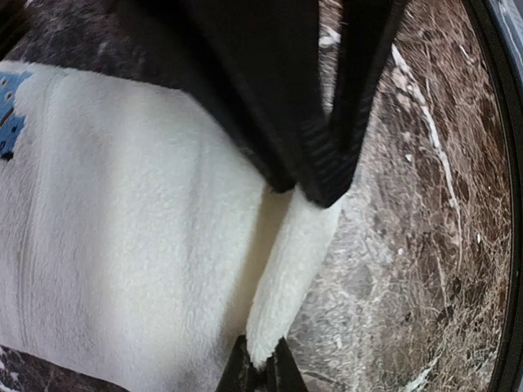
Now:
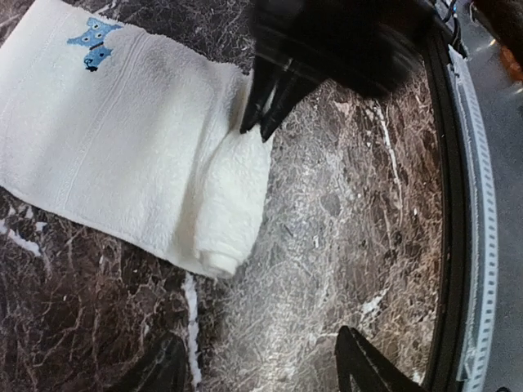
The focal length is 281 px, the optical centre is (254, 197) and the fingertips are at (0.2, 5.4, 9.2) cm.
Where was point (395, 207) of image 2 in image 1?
[452, 246]
